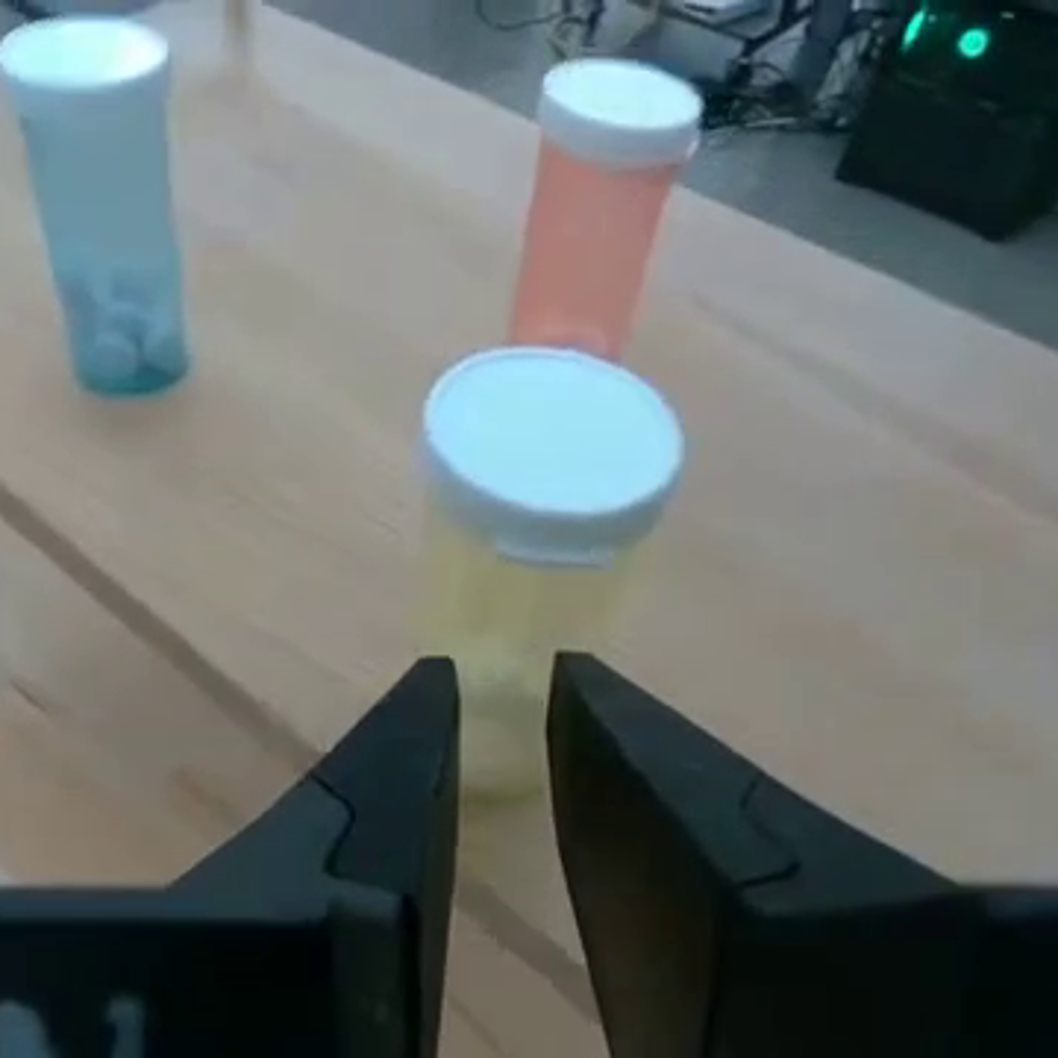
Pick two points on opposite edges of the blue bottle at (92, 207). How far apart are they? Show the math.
Real size ≈ 2.4 cm
Edge pixels: (39, 221), (170, 187)
Size in pixels = sqrt((170 - 39)^2 + (221 - 187)^2) = 135 px
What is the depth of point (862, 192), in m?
2.175
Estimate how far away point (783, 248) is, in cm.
24.9
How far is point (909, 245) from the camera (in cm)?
202.2
